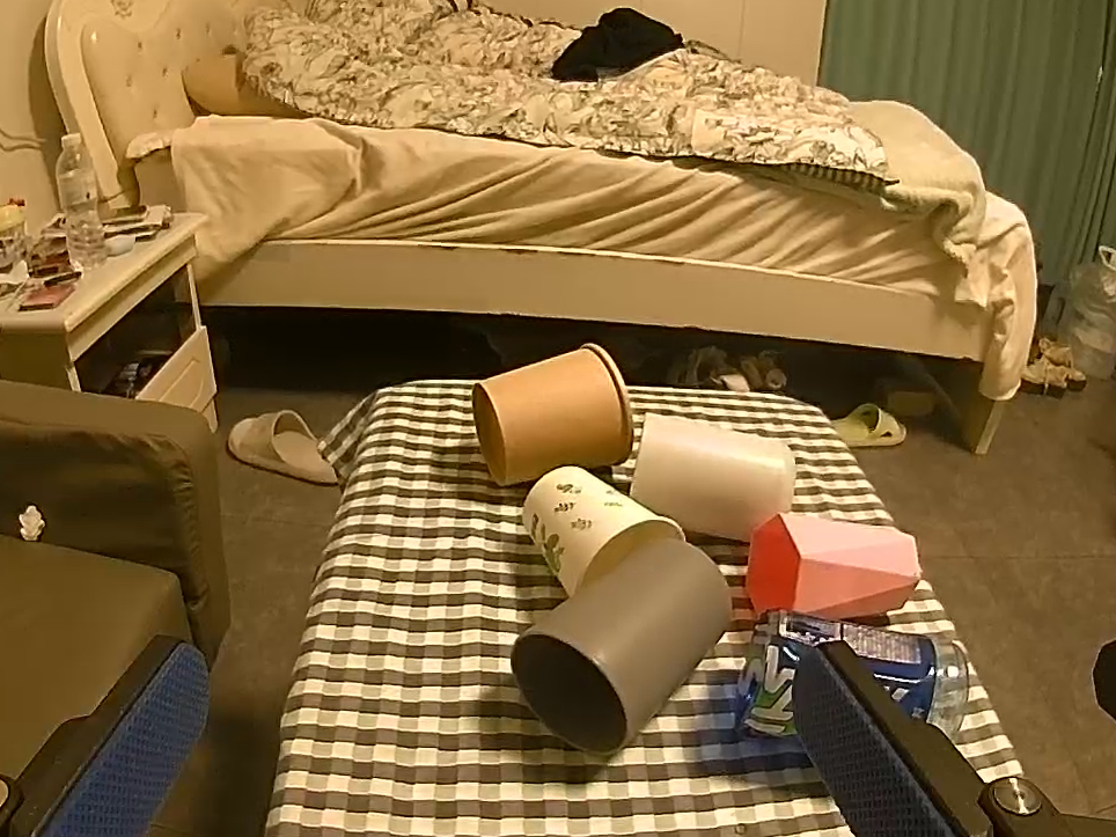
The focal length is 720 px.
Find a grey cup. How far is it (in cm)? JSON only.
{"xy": [611, 654], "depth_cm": 29.5}
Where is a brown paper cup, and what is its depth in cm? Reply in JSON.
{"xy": [547, 415], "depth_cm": 45.7}
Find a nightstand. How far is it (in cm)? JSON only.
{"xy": [13, 346], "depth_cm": 82.1}
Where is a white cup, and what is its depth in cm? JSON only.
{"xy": [720, 482], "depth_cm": 42.2}
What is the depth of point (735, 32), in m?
2.298
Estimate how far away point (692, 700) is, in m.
0.347
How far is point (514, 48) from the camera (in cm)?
169.8
